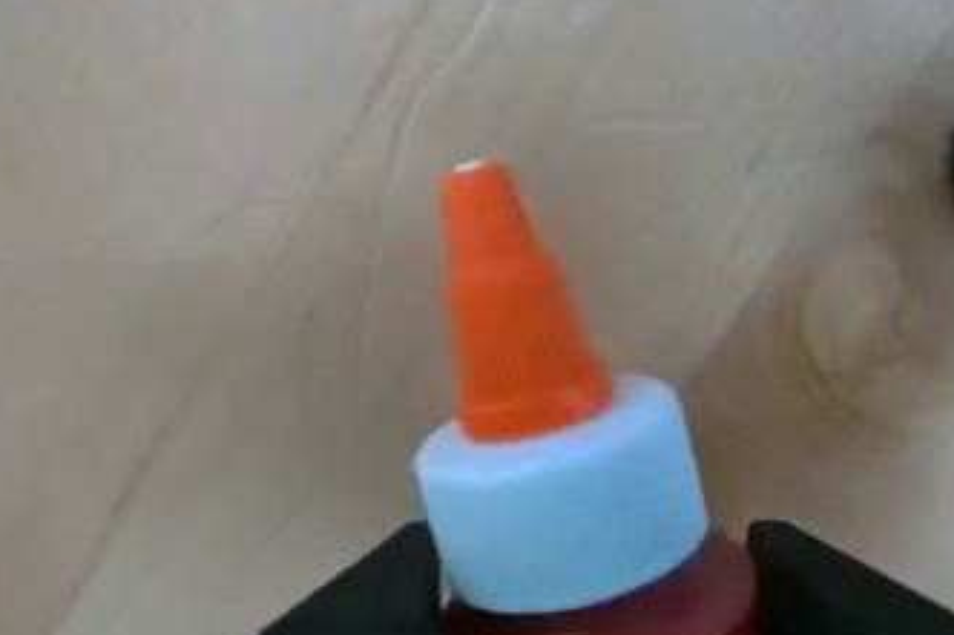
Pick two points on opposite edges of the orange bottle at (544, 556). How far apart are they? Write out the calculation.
True size ~ 2.6 cm
Edge pixels: (450, 577), (708, 520)
Size in pixels = sqrt((708 - 450)**2 + (577 - 520)**2) = 264 px
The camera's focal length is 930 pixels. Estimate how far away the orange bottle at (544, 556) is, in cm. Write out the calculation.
Depth = focal length * true size / size in pixels = 930 * 2.6 / 264 = 9.2 cm
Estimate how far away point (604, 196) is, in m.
0.104
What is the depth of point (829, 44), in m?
0.099
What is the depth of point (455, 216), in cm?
9.0
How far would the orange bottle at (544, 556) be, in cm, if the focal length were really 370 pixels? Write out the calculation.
Depth = focal length * true size / size in pixels = 370 * 2.6 / 264 = 3.6 cm
